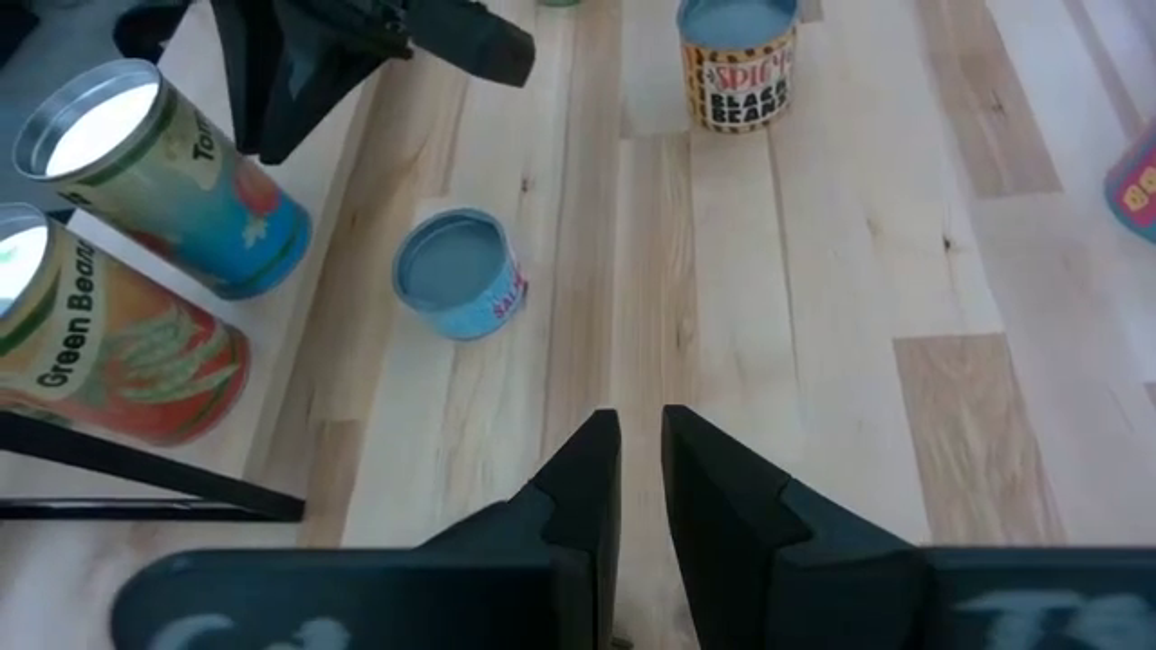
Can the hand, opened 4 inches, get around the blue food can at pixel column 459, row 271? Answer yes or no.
Yes.
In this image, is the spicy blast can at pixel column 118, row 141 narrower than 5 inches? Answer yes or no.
Yes.
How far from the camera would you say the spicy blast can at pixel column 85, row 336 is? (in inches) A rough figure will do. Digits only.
8
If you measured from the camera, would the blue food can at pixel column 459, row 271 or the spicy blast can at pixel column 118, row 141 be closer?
spicy blast can
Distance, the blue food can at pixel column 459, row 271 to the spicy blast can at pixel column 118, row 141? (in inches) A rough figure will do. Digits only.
6
